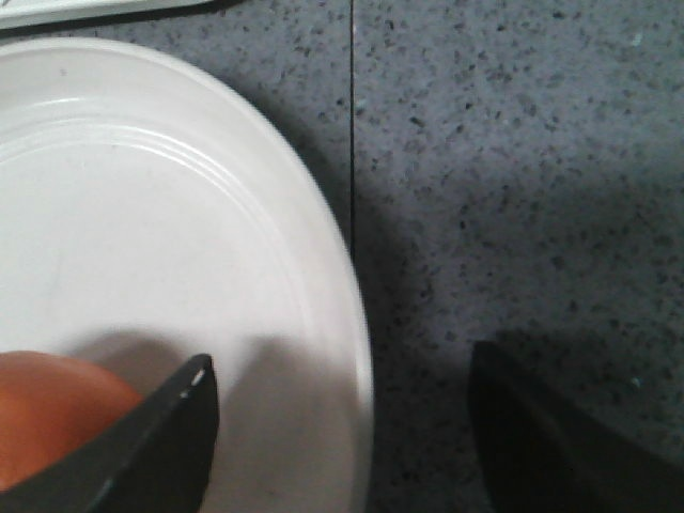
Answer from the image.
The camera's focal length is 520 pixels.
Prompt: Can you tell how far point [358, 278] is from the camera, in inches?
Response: 6

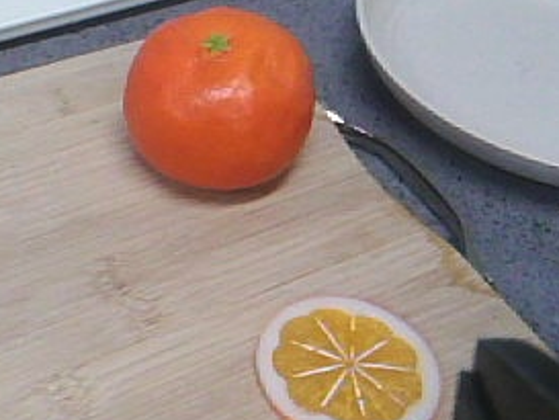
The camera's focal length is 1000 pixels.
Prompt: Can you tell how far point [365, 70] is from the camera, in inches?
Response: 19

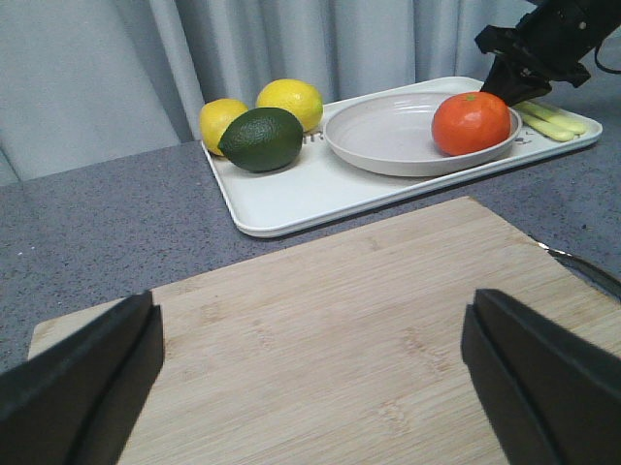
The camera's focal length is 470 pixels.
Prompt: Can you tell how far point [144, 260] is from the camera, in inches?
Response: 15

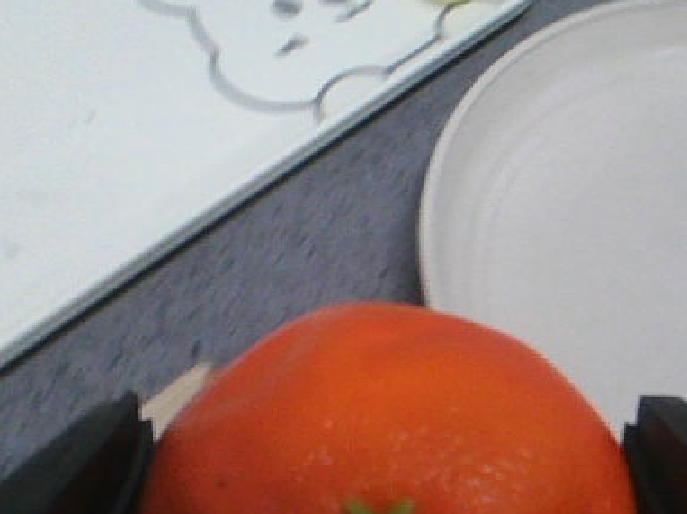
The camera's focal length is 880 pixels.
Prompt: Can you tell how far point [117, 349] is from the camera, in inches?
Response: 9

